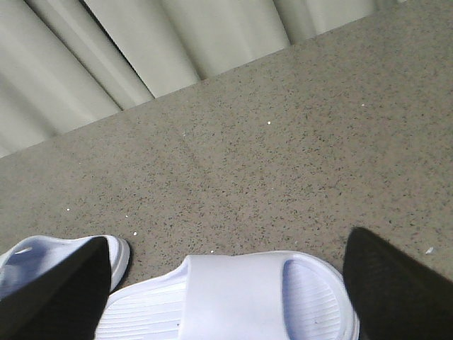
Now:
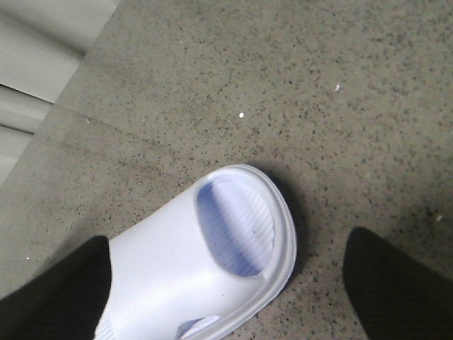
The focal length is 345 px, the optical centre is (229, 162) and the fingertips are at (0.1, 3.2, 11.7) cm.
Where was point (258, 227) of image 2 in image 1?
[322, 320]
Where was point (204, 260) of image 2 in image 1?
[276, 324]
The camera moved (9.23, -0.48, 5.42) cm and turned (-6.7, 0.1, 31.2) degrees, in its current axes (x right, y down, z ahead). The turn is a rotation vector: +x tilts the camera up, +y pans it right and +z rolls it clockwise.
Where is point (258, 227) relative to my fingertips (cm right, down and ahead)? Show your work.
Same point in image 1: (322, 320)
Lens distortion: small
Corrected for the turn = (322, 320) rotated by (6.7, -0.1, -31.2) degrees = (374, 208)
Shift in x = 374 - 258 = 116 px
Pixels from centre = 374 - 229 = 145 px
Depth = (focal length * move right - pixels from centre * move ahead) / shift = (345 * 9.23 - 145 * 5.42) / 116 = (3184.35 - 785.9) / 116 = 2398.45 / 116 = 20.7 cm
Right of the camera = (x - centre x) * depth / focal length = (258 - 229) * 20.7 / 345 = 1.7 cm
Down from the camera = (y - centre y) * depth / focal length = (227 - 162) * 20.7 / 345 = 3.9 cm
From the fingertips = (right, down, depth) - fingertips = (1.7, 3.9, 20.7) - (0.1, 3.2, 11.7) = (1.6, 0.7, 9.0) cm
Between the fingers? no
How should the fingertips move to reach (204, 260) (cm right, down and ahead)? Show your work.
Same point in image 1: (276, 324)
Lens distortion: small
Corrected for the turn = (276, 324) rotated by (6.7, -0.1, -31.2) degrees = (337, 234)
Shift in x = 337 - 204 = 133 px
Pixels from centre = 337 - 229 = 108 px
Depth = (focal length * move right - pixels from centre * move ahead) / shift = (345 * 9.23 - 108 * 5.42) / 133 = (3184.35 - 585.36) / 133 = 2598.99 / 133 = 19.5 cm
Right of the camera = (x - centre x) * depth / focal length = (204 - 229) * 19.5 / 345 = -1.4 cm
Down from the camera = (y - centre y) * depth / focal length = (260 - 162) * 19.5 / 345 = 5.5 cm
From the fingertips = (right, down, depth) - fingertips = (-1.4, 5.5, 19.5) - (0.1, 3.2, 11.7) = (-1.5, 2.3, 7.8) cm
Between the fingers? no
